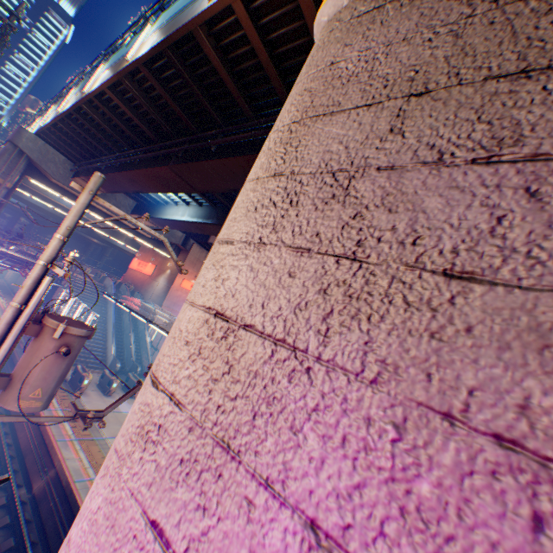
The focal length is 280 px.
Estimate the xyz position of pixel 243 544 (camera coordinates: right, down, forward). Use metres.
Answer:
(-0.10, 0.81, 0.83)

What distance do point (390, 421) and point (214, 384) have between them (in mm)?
683

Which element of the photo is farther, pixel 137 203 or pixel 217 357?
pixel 137 203

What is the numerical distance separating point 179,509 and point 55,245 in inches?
220

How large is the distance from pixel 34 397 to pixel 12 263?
1204 inches

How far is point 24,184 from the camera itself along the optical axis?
32406mm

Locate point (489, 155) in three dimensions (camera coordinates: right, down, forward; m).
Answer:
(0.70, -0.40, 0.91)

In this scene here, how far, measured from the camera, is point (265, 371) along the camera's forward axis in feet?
3.38

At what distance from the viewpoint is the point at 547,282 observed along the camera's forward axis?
70 centimetres

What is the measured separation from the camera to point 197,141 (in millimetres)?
12641

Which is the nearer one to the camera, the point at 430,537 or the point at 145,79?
the point at 430,537

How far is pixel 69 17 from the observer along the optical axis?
253 ft

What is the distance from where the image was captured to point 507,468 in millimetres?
607

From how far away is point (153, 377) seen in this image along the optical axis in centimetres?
141

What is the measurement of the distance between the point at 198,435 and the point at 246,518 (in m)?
0.33

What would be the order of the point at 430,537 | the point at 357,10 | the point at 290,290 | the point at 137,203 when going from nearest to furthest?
the point at 430,537
the point at 290,290
the point at 357,10
the point at 137,203

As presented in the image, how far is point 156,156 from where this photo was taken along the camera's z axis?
1405 cm

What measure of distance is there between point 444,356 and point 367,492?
410 mm

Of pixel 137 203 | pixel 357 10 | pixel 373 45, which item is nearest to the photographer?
pixel 373 45

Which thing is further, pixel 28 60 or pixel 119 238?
pixel 28 60

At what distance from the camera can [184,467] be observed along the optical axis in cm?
105

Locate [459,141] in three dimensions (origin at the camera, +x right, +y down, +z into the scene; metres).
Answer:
(0.65, -0.48, 0.99)

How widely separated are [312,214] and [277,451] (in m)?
0.92
